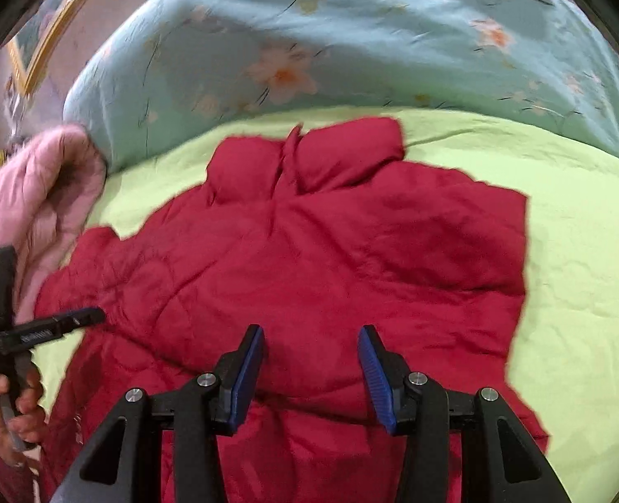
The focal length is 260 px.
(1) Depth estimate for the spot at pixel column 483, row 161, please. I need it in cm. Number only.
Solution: 24.9
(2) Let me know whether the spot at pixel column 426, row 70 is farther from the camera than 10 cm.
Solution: yes
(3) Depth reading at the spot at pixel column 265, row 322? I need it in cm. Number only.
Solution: 15.3
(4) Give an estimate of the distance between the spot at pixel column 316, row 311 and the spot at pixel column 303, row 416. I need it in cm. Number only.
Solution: 6.8
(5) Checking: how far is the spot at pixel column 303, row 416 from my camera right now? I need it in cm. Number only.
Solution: 13.0
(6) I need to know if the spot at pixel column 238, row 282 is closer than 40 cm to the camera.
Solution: yes
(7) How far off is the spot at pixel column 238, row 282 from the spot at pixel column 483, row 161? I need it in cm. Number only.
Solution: 30.6
